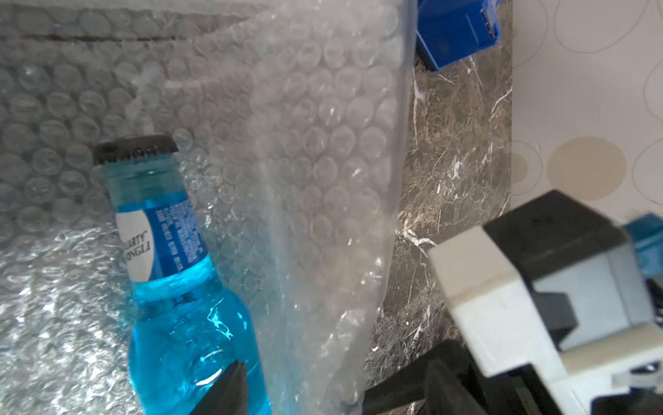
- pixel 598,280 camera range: 0.068 m
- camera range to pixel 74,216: 0.128 m
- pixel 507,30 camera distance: 0.433 m
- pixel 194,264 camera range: 0.121 m
